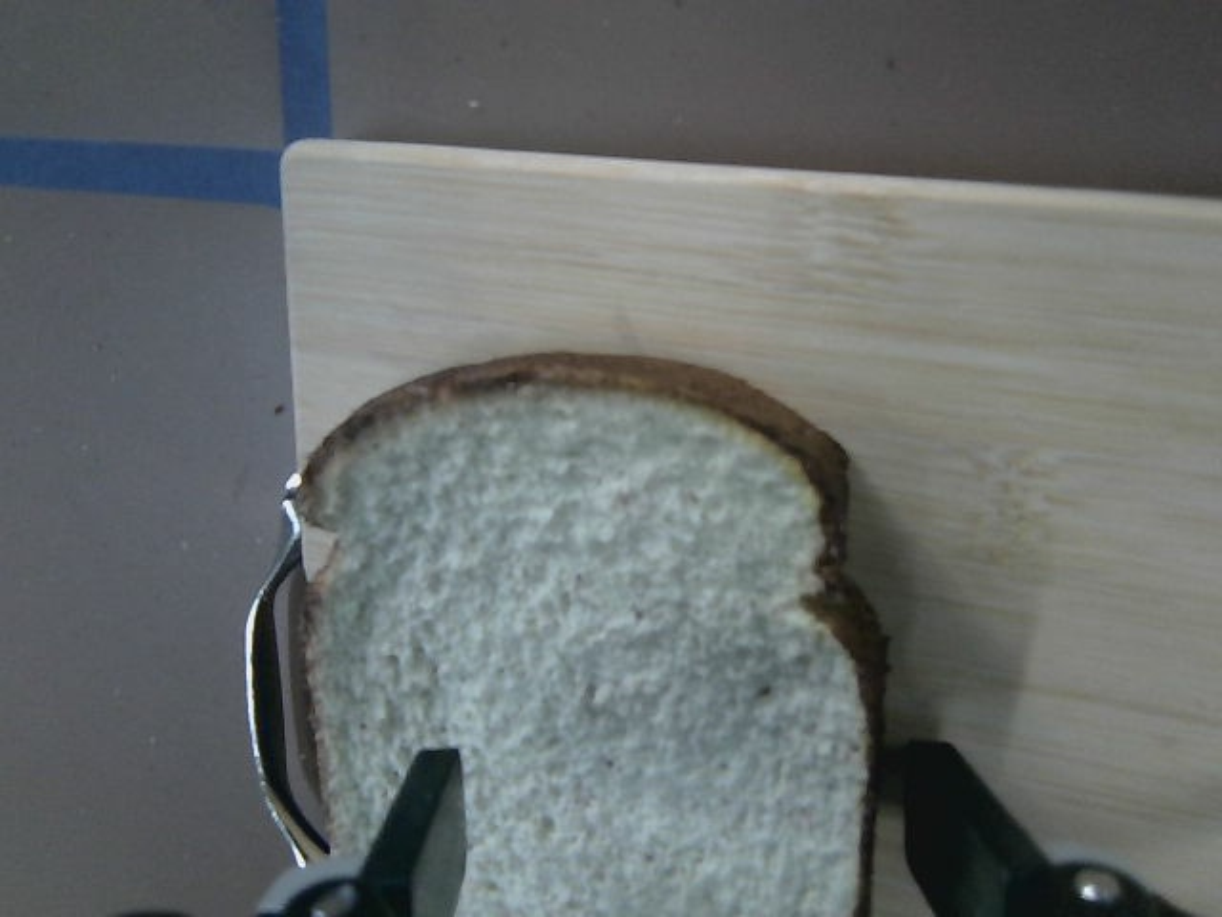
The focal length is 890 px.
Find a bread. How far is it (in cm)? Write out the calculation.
Position in the image: (583, 583)
Edge pixels: (306, 635), (879, 635)
Span in the image = 879 - 306 = 573 px
True span ≈ 9.9 cm
Distance = focal length · true span / span in the image = 890 · 9.9 / 573 = 15.4 cm
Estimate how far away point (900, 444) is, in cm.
13.4
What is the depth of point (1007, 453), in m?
0.130
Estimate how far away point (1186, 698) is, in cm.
13.3
